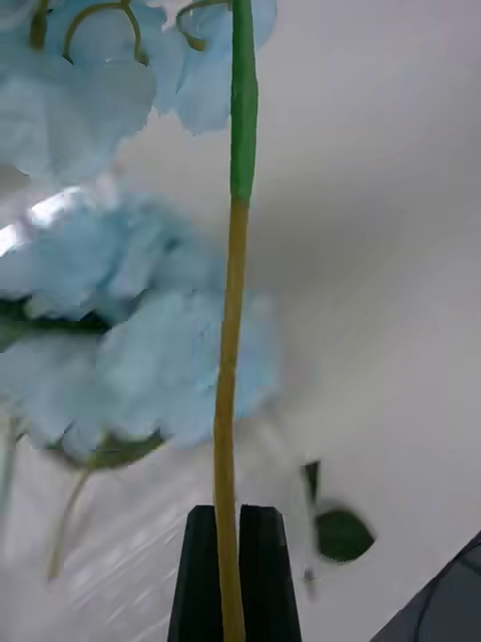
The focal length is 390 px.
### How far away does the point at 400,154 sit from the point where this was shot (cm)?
It's roughly 38.6 centimetres from the lens.

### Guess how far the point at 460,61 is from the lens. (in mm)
Estimated at 404 millimetres.

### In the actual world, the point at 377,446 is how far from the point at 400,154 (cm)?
It comes to 28.5 centimetres.

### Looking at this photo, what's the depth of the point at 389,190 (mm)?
Roughly 382 millimetres from the viewpoint.

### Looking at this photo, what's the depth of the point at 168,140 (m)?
Somewhere near 0.342 metres.

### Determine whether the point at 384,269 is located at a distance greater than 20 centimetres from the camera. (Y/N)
Y.

